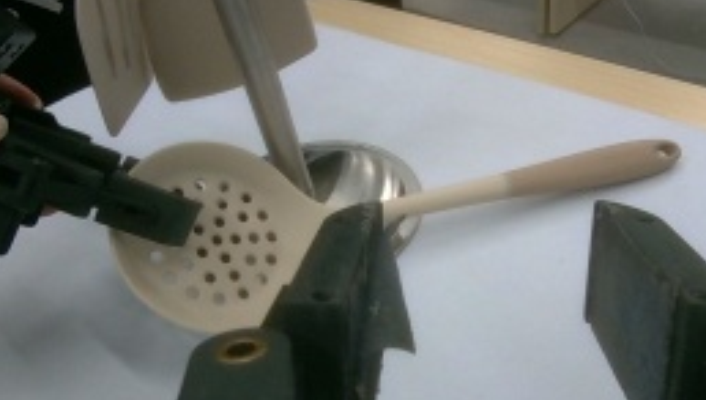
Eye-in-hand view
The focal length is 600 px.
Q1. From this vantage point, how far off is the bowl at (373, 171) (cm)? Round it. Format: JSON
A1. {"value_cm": 40}

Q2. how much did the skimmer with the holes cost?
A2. I can't tell its price from the photo.

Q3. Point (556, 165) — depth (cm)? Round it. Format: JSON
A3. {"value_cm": 35}

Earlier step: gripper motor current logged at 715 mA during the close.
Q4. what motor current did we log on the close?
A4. 715 mA

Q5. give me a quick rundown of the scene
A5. A beige slotted skimmer with a long handle is in the middle, over a round shiny metal item on a pale surface. More beige utensils and a metal rod are at the top, and a dark gripper reaches in from the left. Dark jaws fill part of the foreground.

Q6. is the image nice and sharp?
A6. No, it's a bit soft and low-res, though the main shapes are still clear.

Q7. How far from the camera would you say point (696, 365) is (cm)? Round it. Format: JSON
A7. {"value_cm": 7}

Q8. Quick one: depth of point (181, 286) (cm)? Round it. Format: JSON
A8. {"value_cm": 32}

